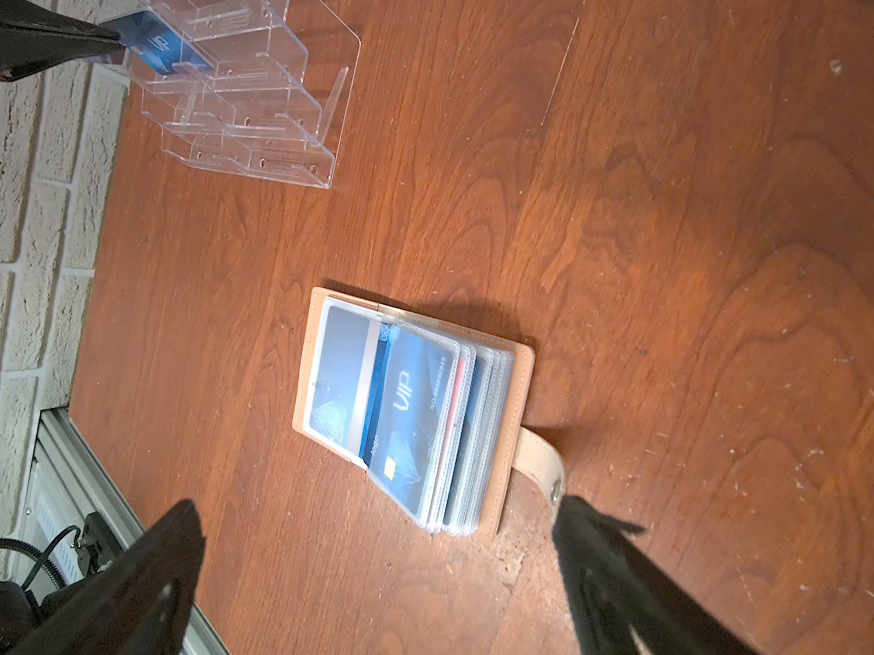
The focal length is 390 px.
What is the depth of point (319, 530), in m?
0.291
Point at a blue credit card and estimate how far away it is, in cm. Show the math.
Position in the image: (414, 402)
Opposite edges: (395, 499), (424, 339)
Apparent size = √((424 - 395)² + (499 - 339)²) = 163 px
Actual size ≈ 8.7 cm
Depth = focal length × actual size / apparent size = 390 × 8.7 / 163 = 20.8 cm
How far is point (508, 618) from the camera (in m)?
0.213
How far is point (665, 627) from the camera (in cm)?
6.2
